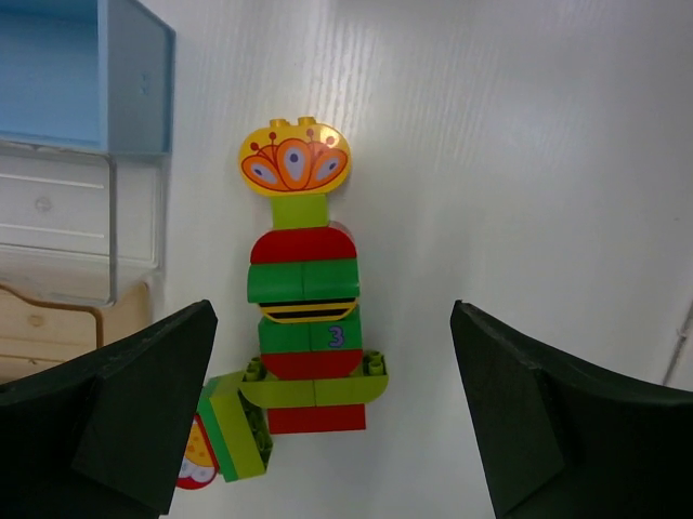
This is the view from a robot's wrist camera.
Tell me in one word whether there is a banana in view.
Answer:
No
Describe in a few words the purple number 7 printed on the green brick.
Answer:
The number is a 3, not 7.
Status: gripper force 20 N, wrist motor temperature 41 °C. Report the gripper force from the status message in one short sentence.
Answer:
The gripper force is 20 N.
How far are the blue bin located at (139, 81) and the white table located at (563, 151) from each other? Round it. Reply in plain English.
Answer:
The Euclidean distance from the blue bin located at (139, 81) to the white table located at (563, 151) measures 0.25 metres.
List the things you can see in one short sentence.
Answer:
I can see colorful toy bricks, a blue bin, a clear container, a tan wooden-looking object and two black gripper fingers on a white surface.
Point (221, 181) — depth? Round it. Reply in plain English.
Answer:
The photo places point (221, 181) at a depth of 0.27 metres.
Looking at this photo, what's the depth of the white table located at (563, 151)? Round it. Reply in plain English.
Answer:
The photo places the white table located at (563, 151) at a depth of 0.26 metres.
